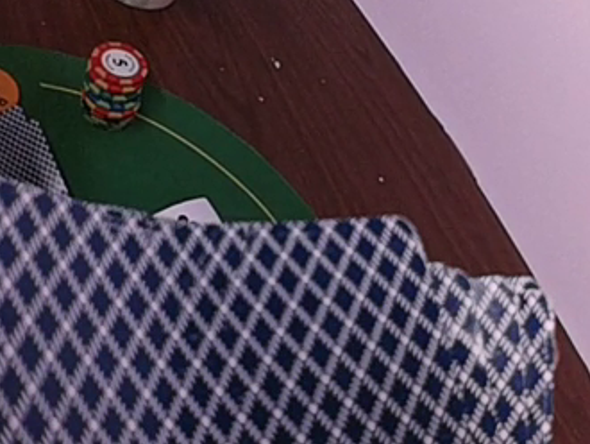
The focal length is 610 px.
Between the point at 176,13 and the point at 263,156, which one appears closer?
the point at 263,156

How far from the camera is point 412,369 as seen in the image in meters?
0.069

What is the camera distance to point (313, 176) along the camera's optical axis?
47.5 centimetres

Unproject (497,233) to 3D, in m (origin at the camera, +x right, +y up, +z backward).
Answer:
(0.198, -0.010, -0.570)

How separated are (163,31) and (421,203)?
267mm

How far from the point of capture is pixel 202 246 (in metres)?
0.064

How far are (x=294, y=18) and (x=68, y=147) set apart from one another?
30.4 centimetres

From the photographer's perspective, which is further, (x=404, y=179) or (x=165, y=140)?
(x=404, y=179)

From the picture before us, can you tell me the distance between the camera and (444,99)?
2.045 ft

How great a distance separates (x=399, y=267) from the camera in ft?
0.243

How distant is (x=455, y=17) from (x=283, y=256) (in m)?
0.598

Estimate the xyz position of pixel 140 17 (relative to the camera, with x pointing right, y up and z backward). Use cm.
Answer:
(-12.9, 17.0, -47.5)

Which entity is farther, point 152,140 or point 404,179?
point 404,179

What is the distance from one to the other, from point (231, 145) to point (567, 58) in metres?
0.324

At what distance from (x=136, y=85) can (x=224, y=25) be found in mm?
166

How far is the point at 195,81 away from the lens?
1.529 ft

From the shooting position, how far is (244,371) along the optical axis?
6.1cm

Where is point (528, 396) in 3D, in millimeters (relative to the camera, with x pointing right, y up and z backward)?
(28, -21, -68)

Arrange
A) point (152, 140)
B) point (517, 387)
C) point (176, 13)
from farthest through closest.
point (176, 13) > point (152, 140) > point (517, 387)

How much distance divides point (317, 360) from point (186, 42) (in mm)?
461

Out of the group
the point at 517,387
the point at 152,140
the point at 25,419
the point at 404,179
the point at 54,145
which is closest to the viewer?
the point at 25,419

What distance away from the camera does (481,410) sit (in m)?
0.068

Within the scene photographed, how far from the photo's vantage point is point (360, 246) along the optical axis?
0.073m
